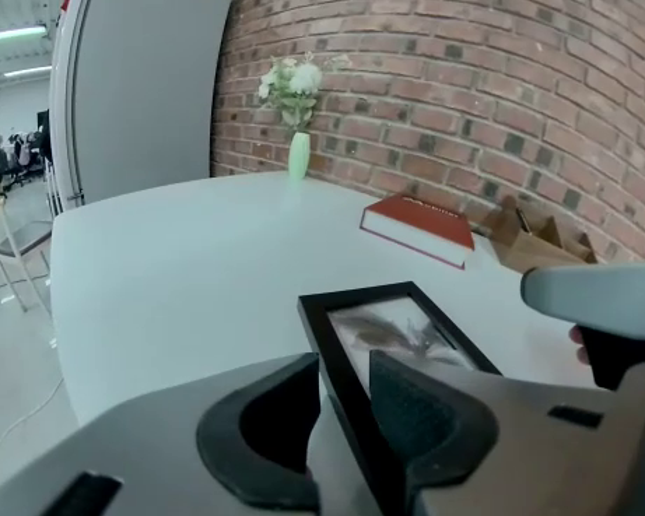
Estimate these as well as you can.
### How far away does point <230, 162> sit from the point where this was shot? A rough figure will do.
790 millimetres.

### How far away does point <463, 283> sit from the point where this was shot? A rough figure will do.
230 millimetres.

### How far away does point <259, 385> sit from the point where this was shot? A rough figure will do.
74 millimetres.

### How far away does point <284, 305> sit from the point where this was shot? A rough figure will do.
163 millimetres.

